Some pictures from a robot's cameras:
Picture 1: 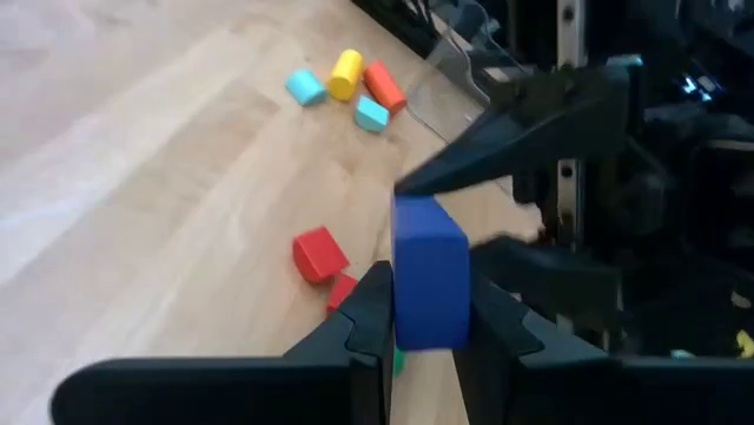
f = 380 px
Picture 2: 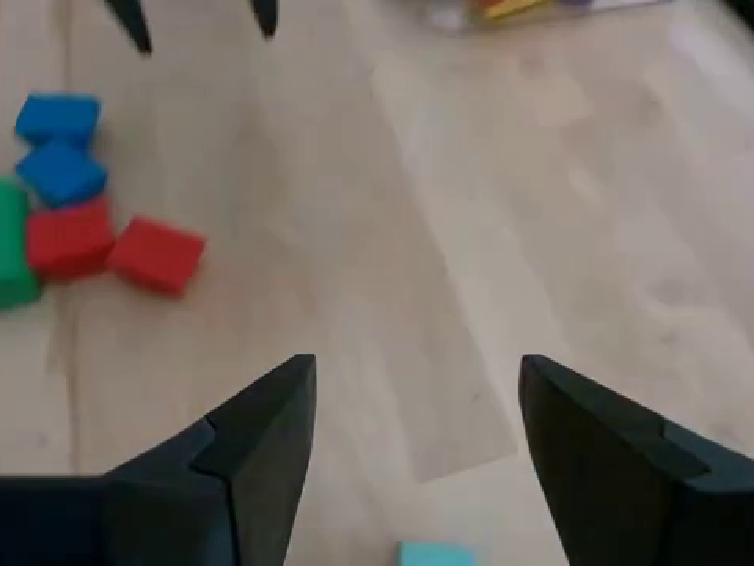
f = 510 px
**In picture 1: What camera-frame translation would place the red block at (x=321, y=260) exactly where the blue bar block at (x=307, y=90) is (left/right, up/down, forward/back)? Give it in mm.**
28 mm to the left, 158 mm up and 98 mm forward

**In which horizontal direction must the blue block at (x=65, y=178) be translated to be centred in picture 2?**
Right

